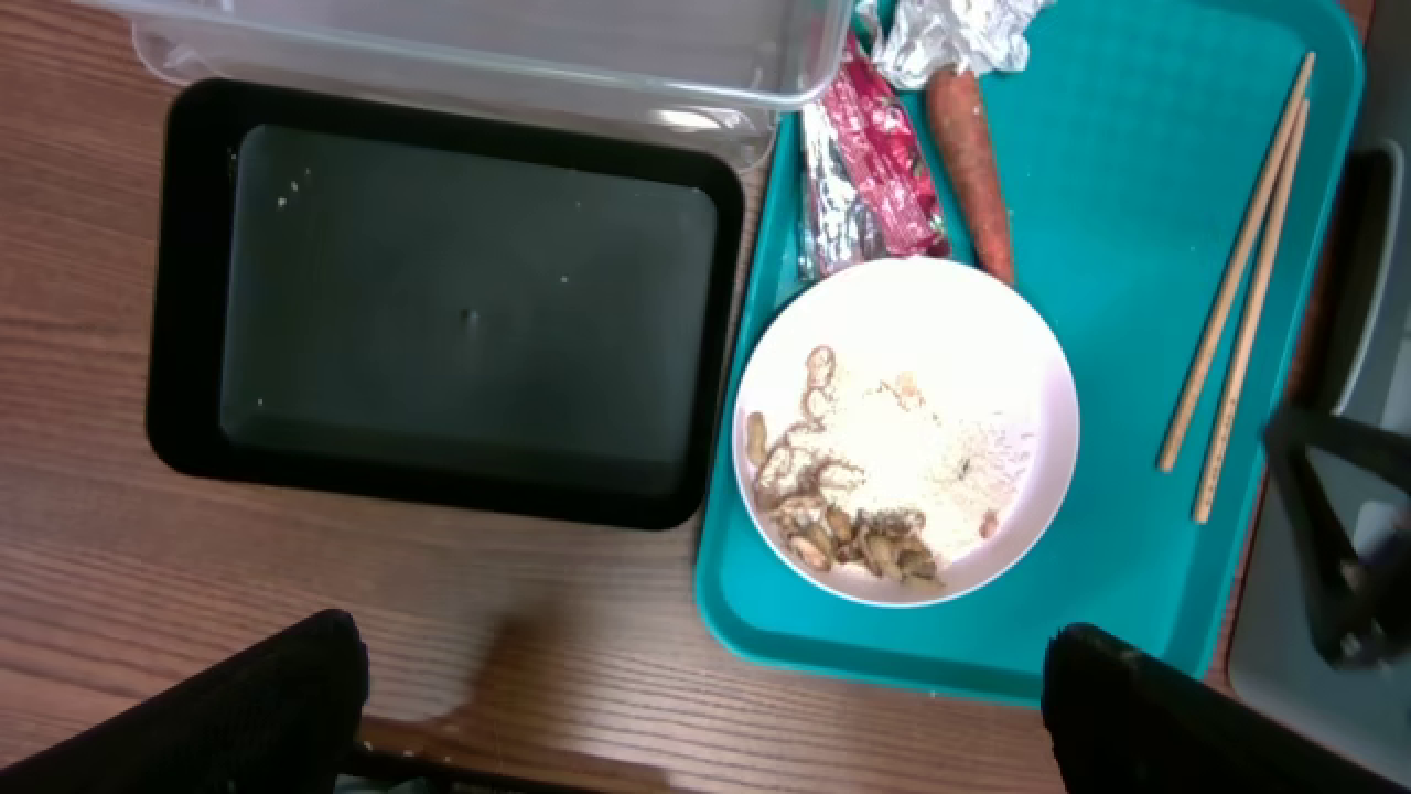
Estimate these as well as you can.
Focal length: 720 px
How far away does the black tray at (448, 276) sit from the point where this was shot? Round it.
15 inches
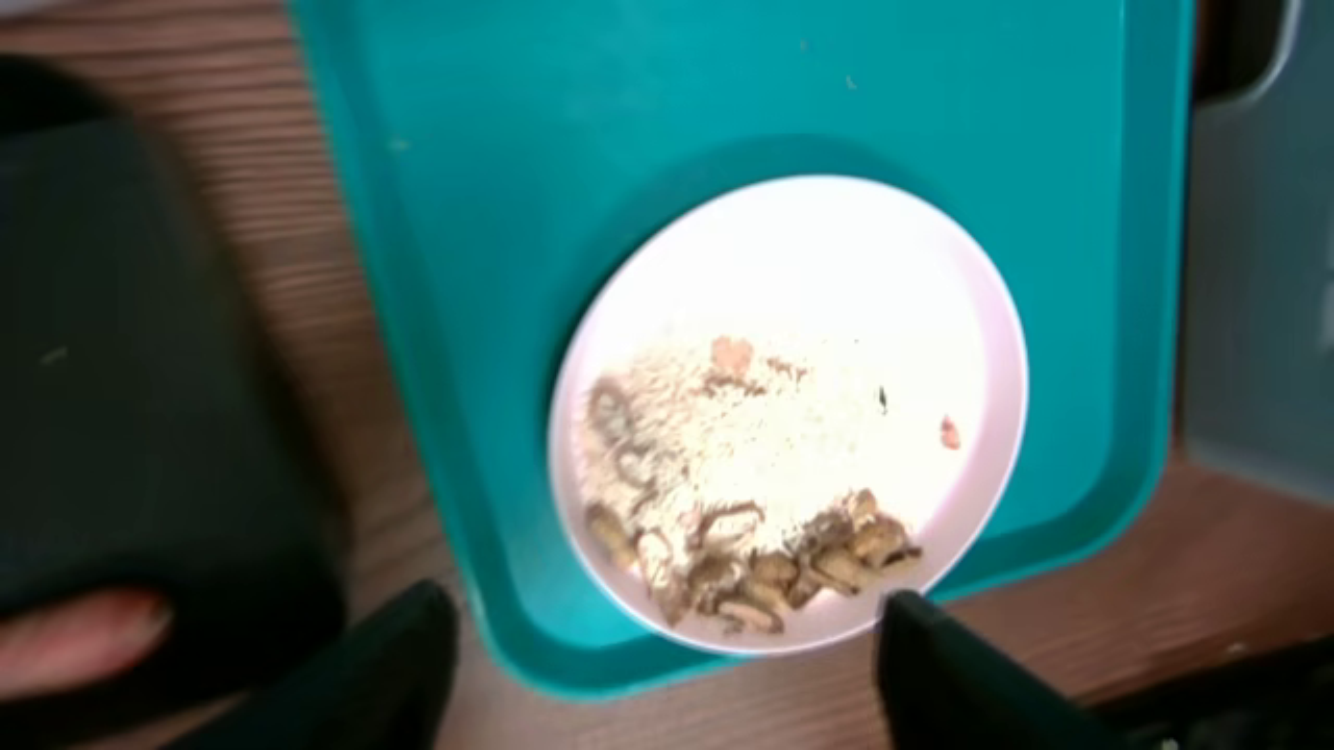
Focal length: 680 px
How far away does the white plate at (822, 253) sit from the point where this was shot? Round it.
10 inches
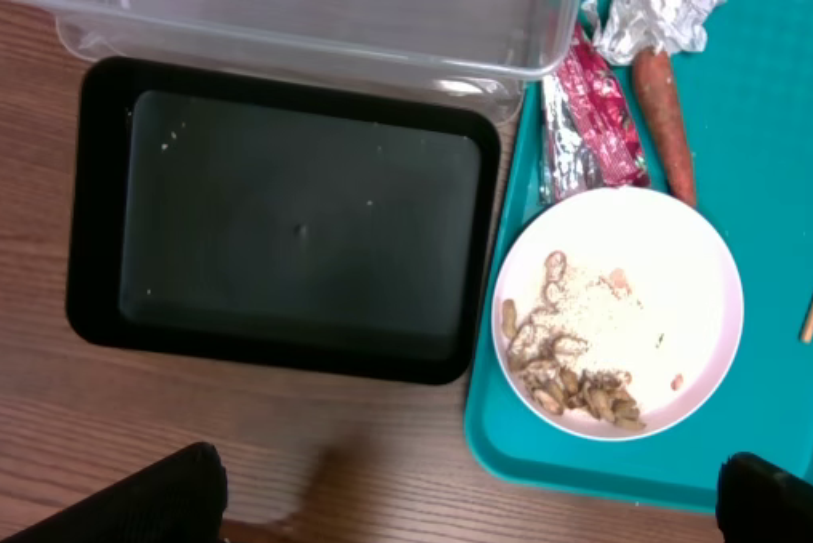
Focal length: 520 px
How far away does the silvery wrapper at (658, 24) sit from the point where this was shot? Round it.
14 inches
